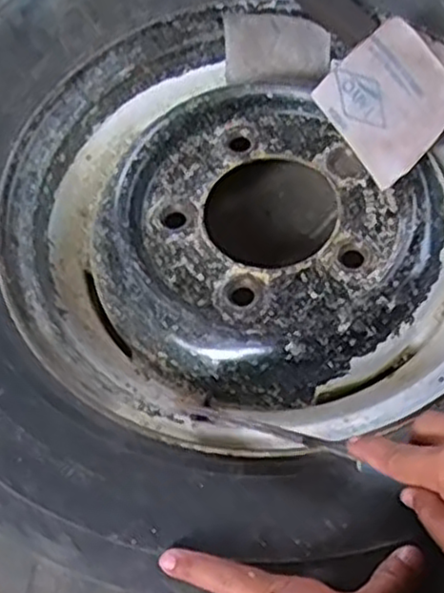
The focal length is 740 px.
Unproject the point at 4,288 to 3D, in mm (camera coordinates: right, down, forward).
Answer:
(-170, -5, 602)

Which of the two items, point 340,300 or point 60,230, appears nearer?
point 340,300

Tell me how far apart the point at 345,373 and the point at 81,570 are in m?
0.244

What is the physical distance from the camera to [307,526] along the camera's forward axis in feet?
1.473

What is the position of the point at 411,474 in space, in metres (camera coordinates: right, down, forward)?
(0.106, 0.099, 0.396)

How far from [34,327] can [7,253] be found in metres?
0.074

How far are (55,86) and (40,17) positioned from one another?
65 mm

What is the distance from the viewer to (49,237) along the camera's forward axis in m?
0.671

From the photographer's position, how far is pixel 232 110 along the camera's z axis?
69.1 cm

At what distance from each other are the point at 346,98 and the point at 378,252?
0.147 meters

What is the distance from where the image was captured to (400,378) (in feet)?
1.881

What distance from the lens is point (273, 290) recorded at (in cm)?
60.2

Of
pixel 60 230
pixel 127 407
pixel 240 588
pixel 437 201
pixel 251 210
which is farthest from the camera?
pixel 251 210

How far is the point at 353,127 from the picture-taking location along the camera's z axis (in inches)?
26.13

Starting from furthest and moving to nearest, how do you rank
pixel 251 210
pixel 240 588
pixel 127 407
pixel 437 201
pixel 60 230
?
pixel 251 210, pixel 60 230, pixel 437 201, pixel 127 407, pixel 240 588

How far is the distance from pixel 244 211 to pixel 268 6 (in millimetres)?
206

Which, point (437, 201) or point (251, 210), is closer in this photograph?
point (437, 201)

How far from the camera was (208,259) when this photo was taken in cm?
62.3

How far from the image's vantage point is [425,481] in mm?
387

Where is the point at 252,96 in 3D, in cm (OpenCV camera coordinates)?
(2.9, -17.7, 68.8)

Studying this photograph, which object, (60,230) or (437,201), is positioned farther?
(60,230)

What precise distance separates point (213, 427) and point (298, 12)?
39.9 cm

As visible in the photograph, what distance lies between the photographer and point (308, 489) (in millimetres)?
471
